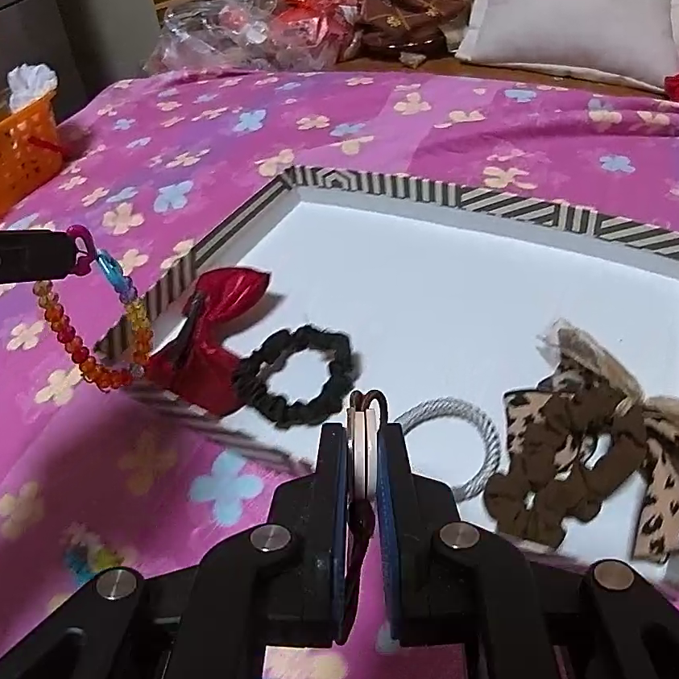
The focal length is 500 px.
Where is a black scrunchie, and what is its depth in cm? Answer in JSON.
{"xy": [279, 346], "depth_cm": 28.3}
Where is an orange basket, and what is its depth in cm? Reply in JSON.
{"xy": [15, 154], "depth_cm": 54.2}
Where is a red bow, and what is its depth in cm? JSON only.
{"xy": [190, 365], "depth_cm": 27.8}
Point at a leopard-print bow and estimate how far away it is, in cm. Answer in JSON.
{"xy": [677, 445], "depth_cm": 16.9}
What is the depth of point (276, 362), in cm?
29.1
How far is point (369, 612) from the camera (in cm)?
18.1
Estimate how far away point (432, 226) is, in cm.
36.4
